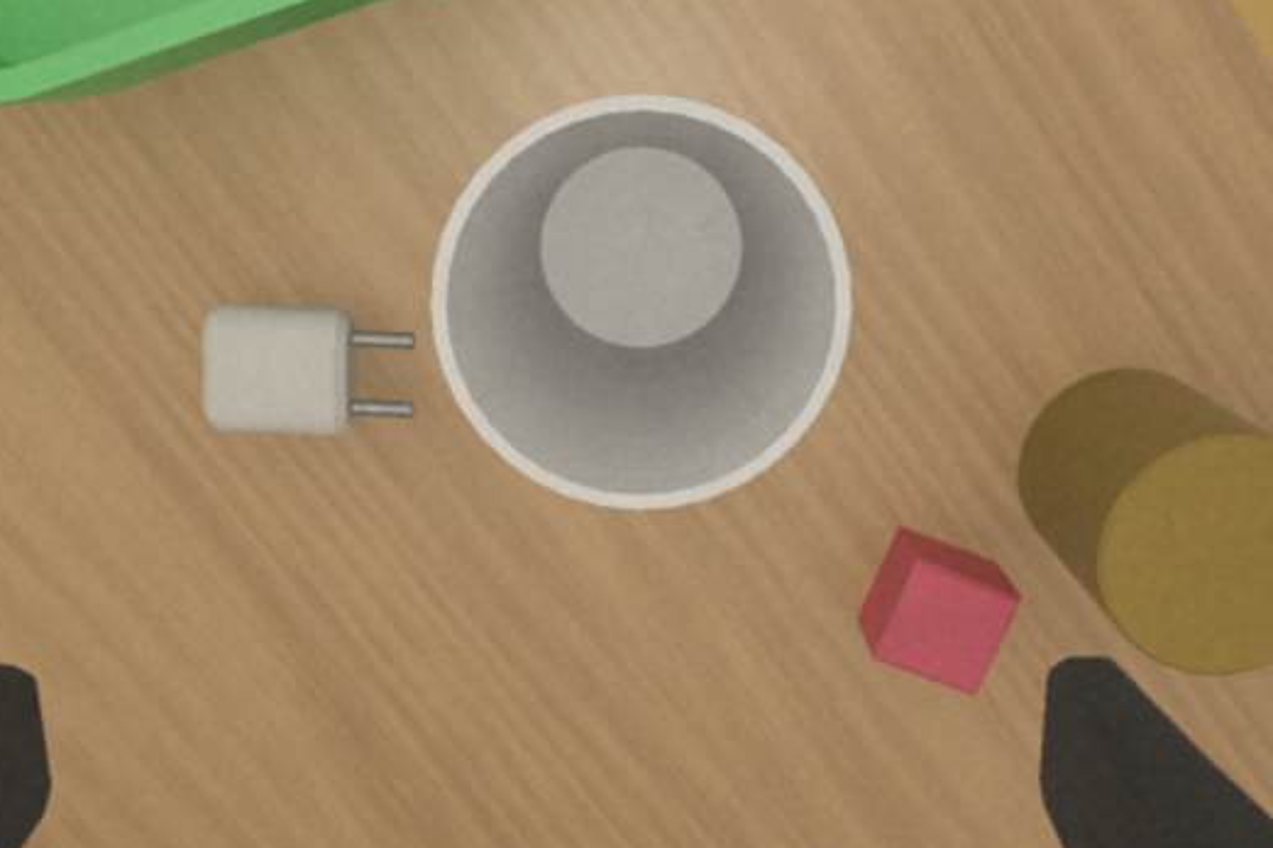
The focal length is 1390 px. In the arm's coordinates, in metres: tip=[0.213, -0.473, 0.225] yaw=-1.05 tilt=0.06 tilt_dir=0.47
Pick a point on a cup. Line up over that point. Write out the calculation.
Cup: at (641, 301)
Going straight down, the gripper lands at: (607, 282)
Offset right in the image ≈ 0.008 m
Offset up in the image ≈ -0.006 m
Image right, in the arm's axes = (cos(yaw), sin(yaw)) = (cos(-1.05), sin(-1.05)) = (0.498, -0.867)
Image up, in the arm's axes = (-sin(yaw), cos(yaw)) = (0.867, 0.498)
Move = offset right × image right + offset up × image up = 0.008 × (0.498, -0.867) + (-0.006) × (0.867, 0.498) = (-0.001, -0.010) m
Goal = tip + move = (0.213, -0.473) + (-0.001, -0.010) = (0.212, -0.483) m
Length of the move = √((-0.001)² + (-0.010)²) = 0.010 m
Lined up already (within 0.02 m)? 0.010 < 0.02, so yes
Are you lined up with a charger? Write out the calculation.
Charger: at (289, 370)
Going straight down, the gripper lands at: (607, 282)
Offset right in the image ≈ -0.084 m
Offset up in the image ≈ -0.020 m
Image right, in the arm's axes = (cos(yaw), sin(yaw)) = (cos(-1.05), sin(-1.05)) = (0.498, -0.867)
Image up, in the arm's axes = (-sin(yaw), cos(yaw)) = (0.867, 0.498)
Move = offset right × image right + offset up × image up = -0.084 × (0.498, -0.867) + (-0.020) × (0.867, 0.498) = (-0.059, 0.063) m
Goal = tip + move = (0.213, -0.473) + (-0.059, 0.063) = (0.154, -0.410) m
Length of the move = √((-0.059)² + 0.063²) = 0.086 m
Lined up (within 0.02 m)? 0.086 ≥ 0.02, so no
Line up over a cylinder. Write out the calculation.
Cylinder: at (1186, 521)
Going straight down, the gripper lands at: (607, 282)
Offset right in the image ≈ 0.132 m
Offset up in the image ≈ -0.047 m
Image right, in the arm's axes = (cos(yaw), sin(yaw)) = (cos(-1.05), sin(-1.05)) = (0.498, -0.867)
Image up, in the arm's axes = (-sin(yaw), cos(yaw)) = (0.867, 0.498)
Move = offset right × image right + offset up × image up = 0.132 × (0.498, -0.867) + (-0.047) × (0.867, 0.498) = (0.025, -0.138) m
Goal = tip + move = (0.213, -0.473) + (0.025, -0.138) = (0.238, -0.611) m
Length of the move = √(0.025² + (-0.138)²) = 0.140 m
Lined up already (within 0.02 m)? 0.140 ≥ 0.02, so no
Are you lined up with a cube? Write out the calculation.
Cube: at (937, 612)
Going straight down, the gripper lands at: (607, 282)
Offset right in the image ≈ 0.085 m
Offset up in the image ≈ -0.085 m
Image right, in the arm's axes = (cos(yaw), sin(yaw)) = (cos(-1.05), sin(-1.05)) = (0.498, -0.867)
Image up, in the arm's axes = (-sin(yaw), cos(yaw)) = (0.867, 0.498)
Move = offset right × image right + offset up × image up = 0.085 × (0.498, -0.867) + (-0.085) × (0.867, 0.498) = (-0.031, -0.116) m
Goal = tip + move = (0.213, -0.473) + (-0.031, -0.116) = (0.182, -0.589) m
Length of the move = √((-0.031)² + (-0.116)²) = 0.120 m
Lined up (within 0.02 m)? 0.120 ≥ 0.02, so no
